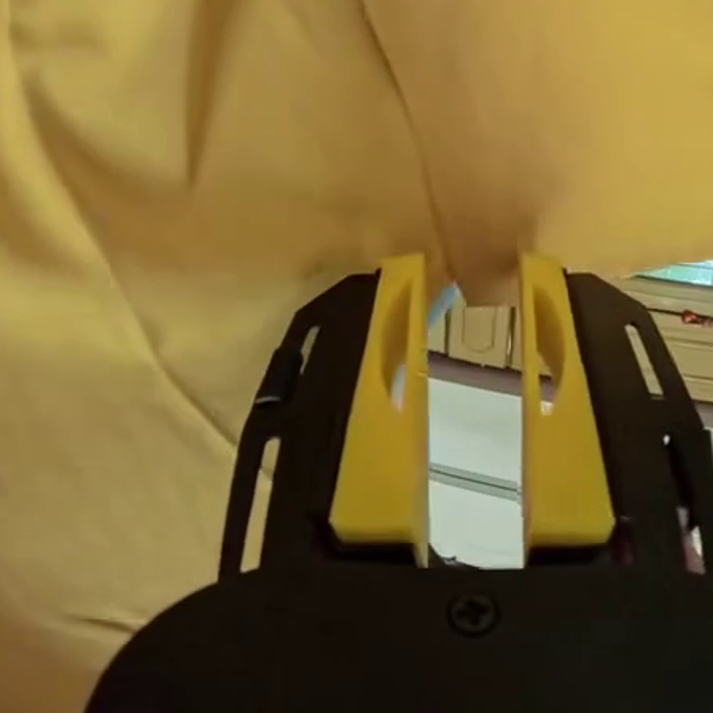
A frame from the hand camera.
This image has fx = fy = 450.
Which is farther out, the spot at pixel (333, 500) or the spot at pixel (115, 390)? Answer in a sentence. For the spot at pixel (333, 500) versus the spot at pixel (115, 390), the deeper object is the spot at pixel (115, 390).
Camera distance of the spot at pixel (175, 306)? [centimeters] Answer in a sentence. The picture puts the spot at pixel (175, 306) at a depth of 11.8cm.
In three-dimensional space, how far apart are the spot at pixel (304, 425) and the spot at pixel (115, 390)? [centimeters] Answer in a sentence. In the real scene, the spot at pixel (304, 425) and the spot at pixel (115, 390) are separated by 6.2cm, point to point.
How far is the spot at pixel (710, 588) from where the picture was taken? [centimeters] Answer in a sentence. In this image, the depth of the spot at pixel (710, 588) is roughly 4.4cm.
